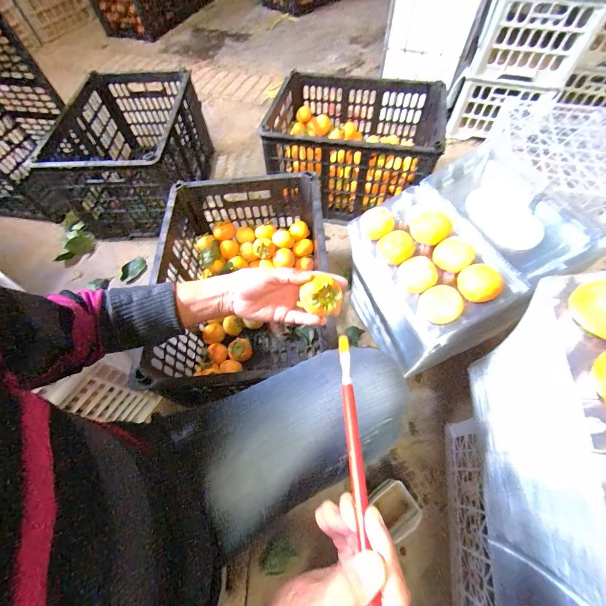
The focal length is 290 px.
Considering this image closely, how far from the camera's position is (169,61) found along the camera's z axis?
1.617m

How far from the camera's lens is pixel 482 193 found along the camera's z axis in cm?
52.4

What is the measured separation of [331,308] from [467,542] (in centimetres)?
52.8

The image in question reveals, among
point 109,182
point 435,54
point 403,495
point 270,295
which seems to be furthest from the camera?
point 435,54

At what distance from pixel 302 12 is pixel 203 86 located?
36.28 inches

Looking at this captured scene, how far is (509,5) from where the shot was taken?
824mm

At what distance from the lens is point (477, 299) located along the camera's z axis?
0.425 meters

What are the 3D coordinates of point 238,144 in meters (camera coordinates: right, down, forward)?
(-0.269, -0.663, 1.223)

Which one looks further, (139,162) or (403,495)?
(139,162)

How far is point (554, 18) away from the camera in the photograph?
813 mm

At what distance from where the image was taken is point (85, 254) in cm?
96.1

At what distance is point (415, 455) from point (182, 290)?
1.974 feet

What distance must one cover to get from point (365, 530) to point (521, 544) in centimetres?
33.5

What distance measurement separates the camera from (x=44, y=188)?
951 millimetres

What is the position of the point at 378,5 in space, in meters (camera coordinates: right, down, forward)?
(0.434, -1.707, 1.680)

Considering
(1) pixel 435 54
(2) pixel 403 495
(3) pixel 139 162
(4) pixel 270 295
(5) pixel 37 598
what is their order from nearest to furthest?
(5) pixel 37 598 < (4) pixel 270 295 < (2) pixel 403 495 < (3) pixel 139 162 < (1) pixel 435 54

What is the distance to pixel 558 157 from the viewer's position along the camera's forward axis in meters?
0.875

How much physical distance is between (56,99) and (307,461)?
1368mm

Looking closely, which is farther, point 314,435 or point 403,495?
point 403,495

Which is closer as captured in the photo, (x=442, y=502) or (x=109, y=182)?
(x=442, y=502)

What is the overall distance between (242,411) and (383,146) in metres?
0.702

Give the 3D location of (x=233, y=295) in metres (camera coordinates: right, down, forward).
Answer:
(-0.093, -0.010, 0.394)

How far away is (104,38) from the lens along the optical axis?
1646 millimetres
